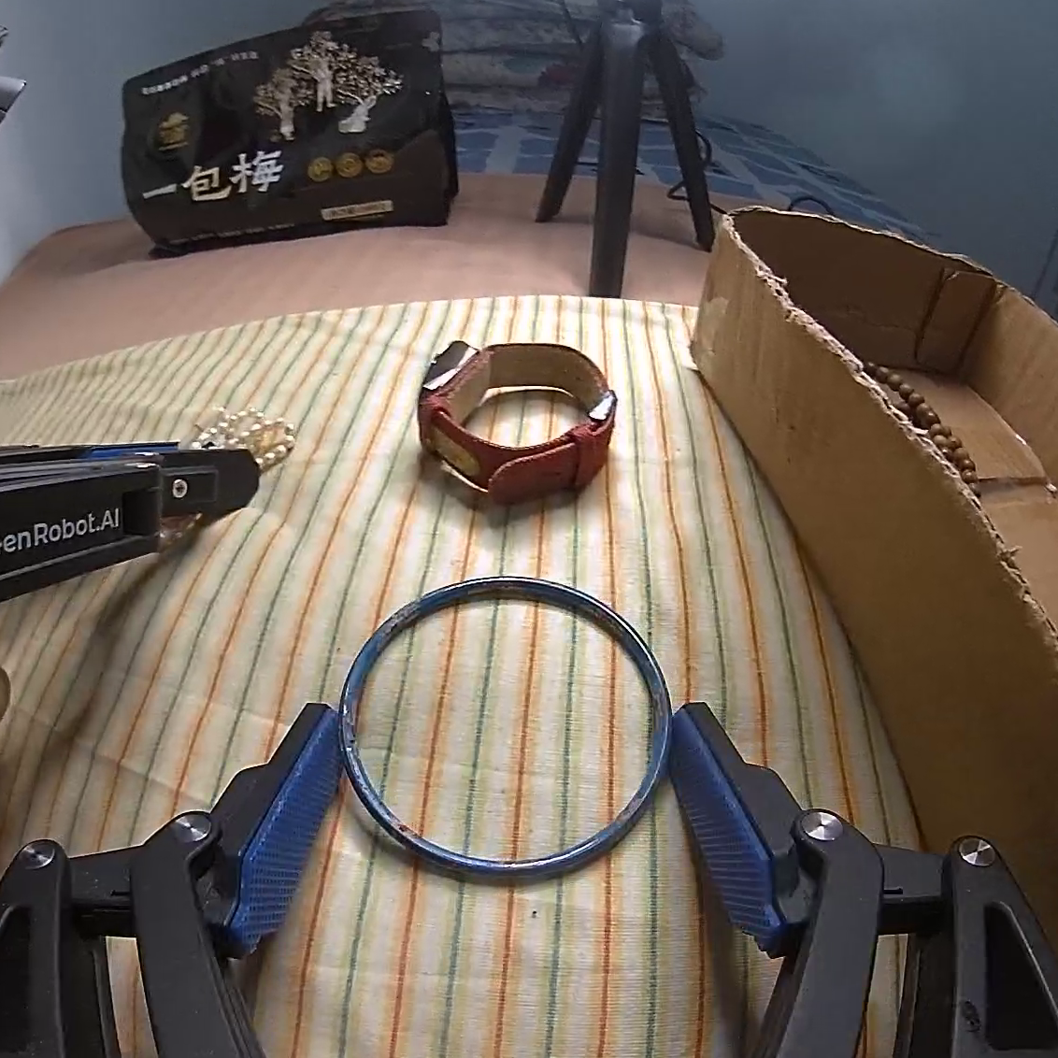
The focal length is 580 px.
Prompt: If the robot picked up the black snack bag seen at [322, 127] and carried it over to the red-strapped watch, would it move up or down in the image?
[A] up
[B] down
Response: [B] down

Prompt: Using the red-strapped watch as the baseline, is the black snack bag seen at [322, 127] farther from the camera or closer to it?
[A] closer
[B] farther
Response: [B] farther

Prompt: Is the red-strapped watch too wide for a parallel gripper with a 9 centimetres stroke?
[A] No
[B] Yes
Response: [A] No

